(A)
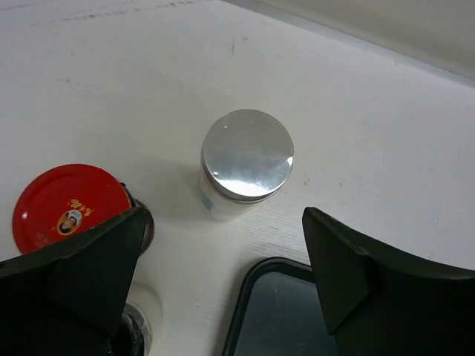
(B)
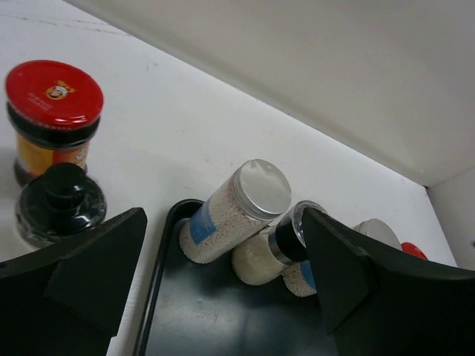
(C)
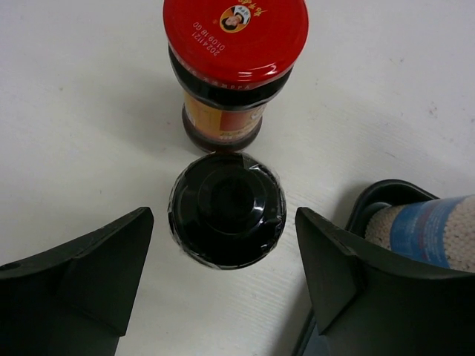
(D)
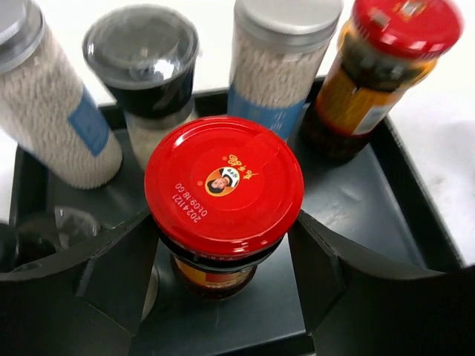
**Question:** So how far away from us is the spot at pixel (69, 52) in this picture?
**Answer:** Approx. 32.4cm.

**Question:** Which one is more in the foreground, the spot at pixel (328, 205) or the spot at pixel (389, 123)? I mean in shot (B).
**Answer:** The spot at pixel (328, 205).

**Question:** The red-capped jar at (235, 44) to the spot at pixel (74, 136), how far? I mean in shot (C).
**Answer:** Approx. 18.2cm.

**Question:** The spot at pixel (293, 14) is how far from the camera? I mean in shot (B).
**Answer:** Approx. 49.4cm.

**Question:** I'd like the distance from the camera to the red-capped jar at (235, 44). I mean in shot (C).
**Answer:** Approx. 12.5cm.

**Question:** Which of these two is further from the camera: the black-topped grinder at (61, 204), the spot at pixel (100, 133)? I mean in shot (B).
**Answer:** The spot at pixel (100, 133).

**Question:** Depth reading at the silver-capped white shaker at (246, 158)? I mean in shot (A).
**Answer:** Approx. 17.5cm.

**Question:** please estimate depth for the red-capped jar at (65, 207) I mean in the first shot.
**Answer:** Approx. 17.0cm.

